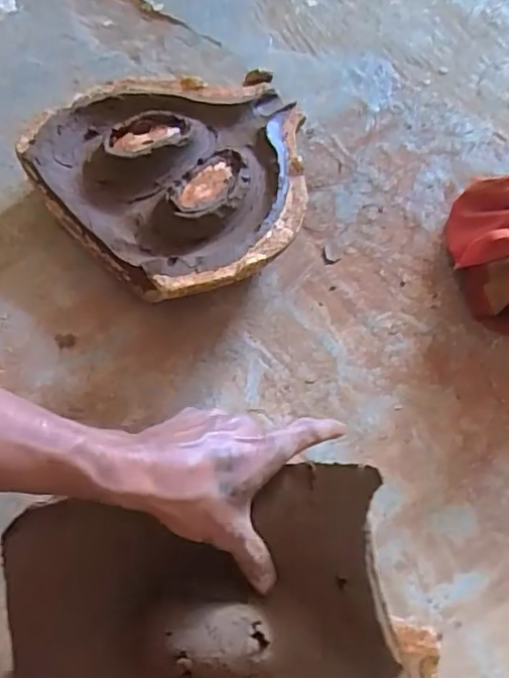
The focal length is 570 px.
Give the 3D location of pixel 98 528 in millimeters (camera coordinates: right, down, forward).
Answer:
(-105, 127, 382)

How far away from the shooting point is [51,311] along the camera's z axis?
21.49 inches

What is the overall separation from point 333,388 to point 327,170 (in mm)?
252

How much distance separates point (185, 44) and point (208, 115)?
0.164 m

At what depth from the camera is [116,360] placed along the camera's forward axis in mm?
526

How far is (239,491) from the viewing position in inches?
14.36

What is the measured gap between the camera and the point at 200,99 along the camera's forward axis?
60.9 centimetres

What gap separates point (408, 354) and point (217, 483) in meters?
0.256

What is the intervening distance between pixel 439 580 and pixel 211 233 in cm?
34.8

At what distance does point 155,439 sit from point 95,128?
37.6 centimetres

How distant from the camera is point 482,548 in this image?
0.460m

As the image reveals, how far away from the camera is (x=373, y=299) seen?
56.2 cm

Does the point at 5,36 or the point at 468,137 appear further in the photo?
the point at 5,36

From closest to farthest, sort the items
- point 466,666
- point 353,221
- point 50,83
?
point 466,666
point 353,221
point 50,83

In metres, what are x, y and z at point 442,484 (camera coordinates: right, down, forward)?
(0.158, 0.122, 0.482)

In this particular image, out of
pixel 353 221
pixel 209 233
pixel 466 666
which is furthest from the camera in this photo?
pixel 353 221

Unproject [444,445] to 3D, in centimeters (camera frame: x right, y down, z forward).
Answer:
(16.4, 9.2, 49.5)

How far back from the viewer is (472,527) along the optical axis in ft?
1.532

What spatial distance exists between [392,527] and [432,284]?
24.0 centimetres

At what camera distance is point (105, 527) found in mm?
383

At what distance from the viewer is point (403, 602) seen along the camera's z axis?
1.437 ft

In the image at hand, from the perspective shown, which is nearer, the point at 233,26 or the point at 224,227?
the point at 224,227
